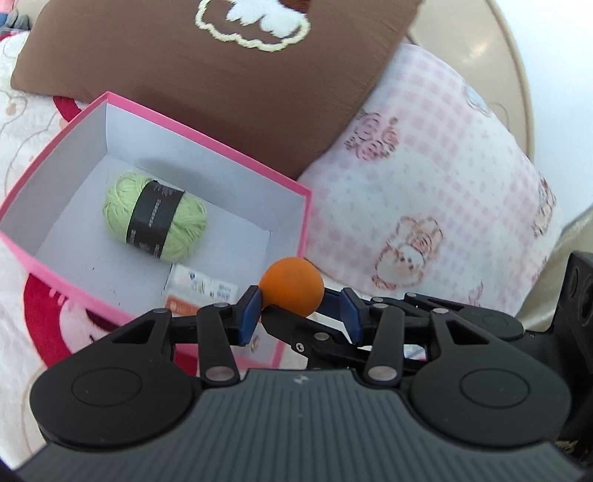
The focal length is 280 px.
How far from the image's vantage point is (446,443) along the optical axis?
3.5cm

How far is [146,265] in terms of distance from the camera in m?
0.282

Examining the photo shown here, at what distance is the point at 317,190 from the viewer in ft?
1.245

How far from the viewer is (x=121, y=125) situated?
0.273m

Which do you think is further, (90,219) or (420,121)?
(420,121)

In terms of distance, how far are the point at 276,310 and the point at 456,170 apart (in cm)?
37.3

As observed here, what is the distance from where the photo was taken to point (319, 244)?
1.257ft

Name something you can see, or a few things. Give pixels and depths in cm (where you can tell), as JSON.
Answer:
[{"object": "orange ball", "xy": [291, 286], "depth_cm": 15.0}, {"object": "green yarn skein", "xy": [155, 217], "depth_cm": 24.9}, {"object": "bed cover", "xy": [22, 122]}, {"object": "pink checked pillow", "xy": [426, 185], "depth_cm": 37.6}, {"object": "brown cushion", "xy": [222, 81], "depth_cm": 31.6}, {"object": "pink box", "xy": [208, 136]}]

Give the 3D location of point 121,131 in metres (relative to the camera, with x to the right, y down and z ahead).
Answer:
(-0.225, -0.122, 0.280)

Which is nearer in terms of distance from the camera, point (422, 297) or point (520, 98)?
point (422, 297)

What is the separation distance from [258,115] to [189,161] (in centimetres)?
11.3

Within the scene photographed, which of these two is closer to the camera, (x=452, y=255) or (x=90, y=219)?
(x=90, y=219)

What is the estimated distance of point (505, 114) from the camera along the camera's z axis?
1.285 ft

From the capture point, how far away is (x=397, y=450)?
0.119ft

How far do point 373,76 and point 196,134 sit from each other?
0.804 ft

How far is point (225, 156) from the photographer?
29.8 cm

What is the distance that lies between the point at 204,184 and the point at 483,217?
1.480ft

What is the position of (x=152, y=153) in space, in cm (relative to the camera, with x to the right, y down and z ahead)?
(-18.7, -9.5, 30.5)
